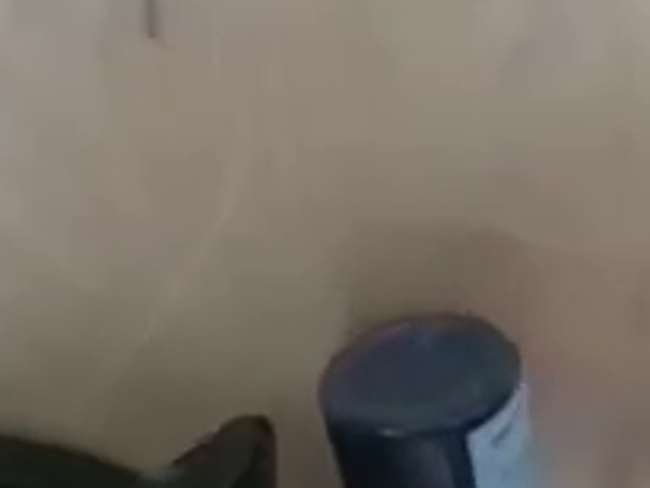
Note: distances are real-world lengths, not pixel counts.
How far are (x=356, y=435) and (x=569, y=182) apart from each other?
29 millimetres

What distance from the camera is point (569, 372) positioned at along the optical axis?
0.097 m

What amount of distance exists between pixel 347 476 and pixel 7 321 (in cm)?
3.6

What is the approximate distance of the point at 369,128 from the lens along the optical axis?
88 mm

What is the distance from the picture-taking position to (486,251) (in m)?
0.092

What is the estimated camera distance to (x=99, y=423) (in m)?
0.104

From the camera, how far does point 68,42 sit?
8.8 centimetres

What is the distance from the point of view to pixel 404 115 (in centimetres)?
8.7

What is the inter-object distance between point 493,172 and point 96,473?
0.165 ft

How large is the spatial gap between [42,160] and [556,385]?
0.052 metres

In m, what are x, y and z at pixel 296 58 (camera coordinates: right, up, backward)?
(-0.002, 0.015, -0.086)

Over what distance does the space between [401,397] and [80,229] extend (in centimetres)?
3.3

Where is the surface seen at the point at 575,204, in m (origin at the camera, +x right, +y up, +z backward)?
(0.022, 0.003, -0.089)

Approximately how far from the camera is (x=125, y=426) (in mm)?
104

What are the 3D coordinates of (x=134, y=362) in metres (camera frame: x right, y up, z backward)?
(-0.018, -0.012, -0.101)

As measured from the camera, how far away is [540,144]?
0.087 m

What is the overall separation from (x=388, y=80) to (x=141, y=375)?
0.126 feet

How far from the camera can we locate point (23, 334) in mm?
101
